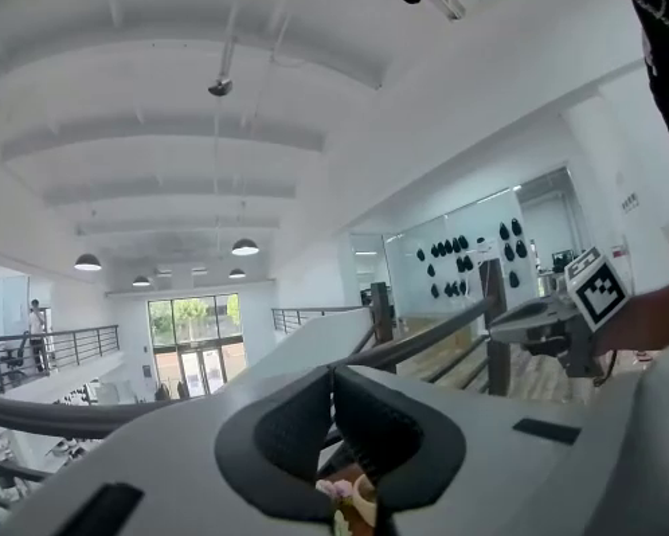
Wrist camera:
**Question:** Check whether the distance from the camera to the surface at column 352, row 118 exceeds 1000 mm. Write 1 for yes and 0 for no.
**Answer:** 1

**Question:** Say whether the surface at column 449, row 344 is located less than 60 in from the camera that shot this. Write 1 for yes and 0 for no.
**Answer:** 0

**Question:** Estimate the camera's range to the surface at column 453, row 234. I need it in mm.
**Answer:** 3357 mm.

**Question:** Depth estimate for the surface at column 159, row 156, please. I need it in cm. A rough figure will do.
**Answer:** 242 cm.

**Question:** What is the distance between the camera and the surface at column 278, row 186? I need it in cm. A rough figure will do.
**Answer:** 424 cm.

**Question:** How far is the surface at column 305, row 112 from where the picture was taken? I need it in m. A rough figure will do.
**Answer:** 2.48 m.

